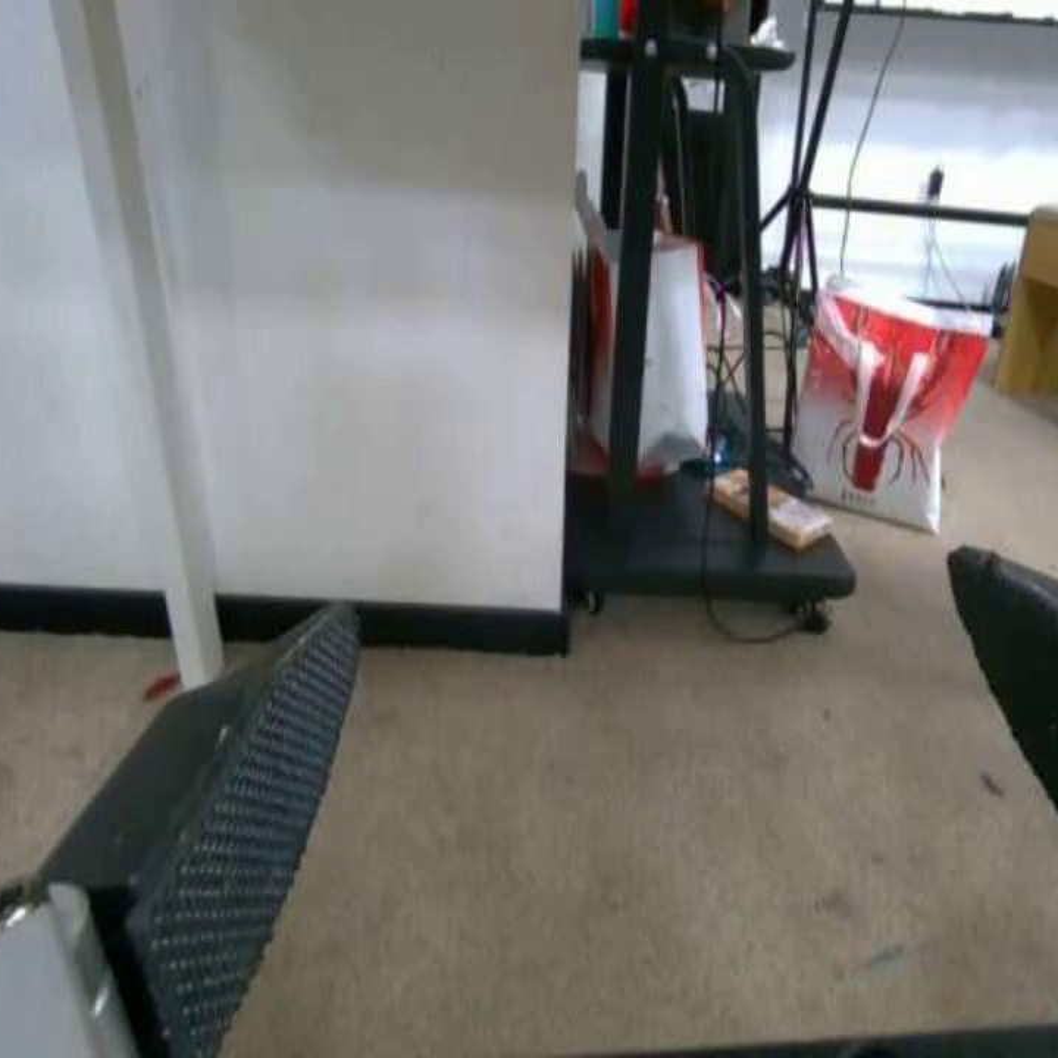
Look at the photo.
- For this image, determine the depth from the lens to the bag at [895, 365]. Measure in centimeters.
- 124 cm
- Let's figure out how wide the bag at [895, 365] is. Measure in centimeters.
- 25 cm
